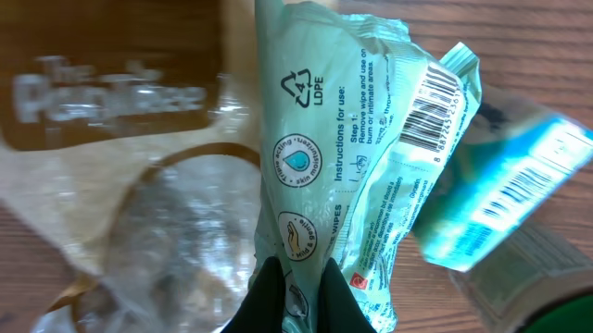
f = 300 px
Of the spot at (403, 56) and the spot at (456, 315), the more distant from the viewpoint is the spot at (456, 315).
Seen from the camera, the spot at (360, 261) lies at a depth of 3.8 inches.
From the viewpoint of this photo, the spot at (549, 76) is 5.9 inches away.
The spot at (449, 320) and the spot at (45, 268) sit about 11.2 inches from each other.
The distance between the lens and the spot at (45, 268) is 6.6 inches.
Along the camera's viewing axis, the spot at (396, 183) is 3.8 inches out.
The direct distance between the spot at (396, 183) and the spot at (549, 76) works out to 4.7 inches.
distance from the spot at (403, 56) to the spot at (360, 261) is roughly 2.5 inches
